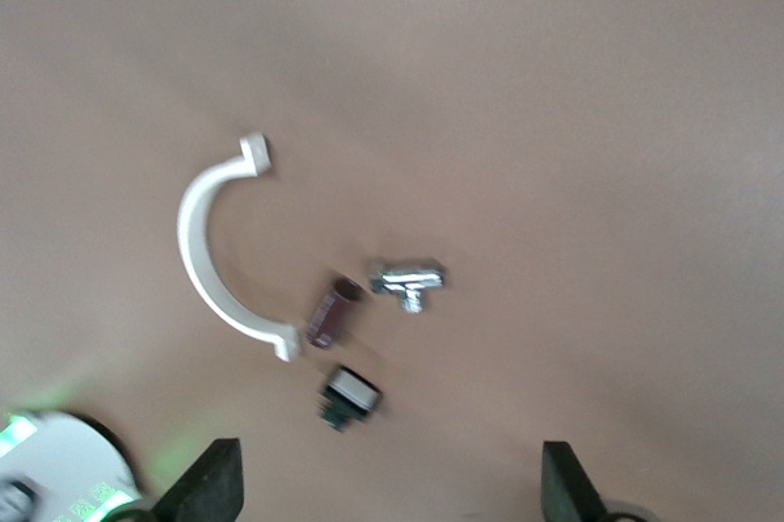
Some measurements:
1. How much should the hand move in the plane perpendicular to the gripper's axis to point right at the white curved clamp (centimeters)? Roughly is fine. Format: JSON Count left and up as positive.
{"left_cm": 20, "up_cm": 6}
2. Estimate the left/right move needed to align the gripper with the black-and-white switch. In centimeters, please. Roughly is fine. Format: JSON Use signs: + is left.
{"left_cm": 6}
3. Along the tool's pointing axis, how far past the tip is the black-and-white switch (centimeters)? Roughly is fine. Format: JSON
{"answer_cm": 29}
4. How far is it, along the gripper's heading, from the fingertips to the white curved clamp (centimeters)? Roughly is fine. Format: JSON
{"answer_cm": 30}
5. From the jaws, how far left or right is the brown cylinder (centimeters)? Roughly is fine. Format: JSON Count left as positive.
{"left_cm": 7}
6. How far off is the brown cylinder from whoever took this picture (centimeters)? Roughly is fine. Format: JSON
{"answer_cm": 43}
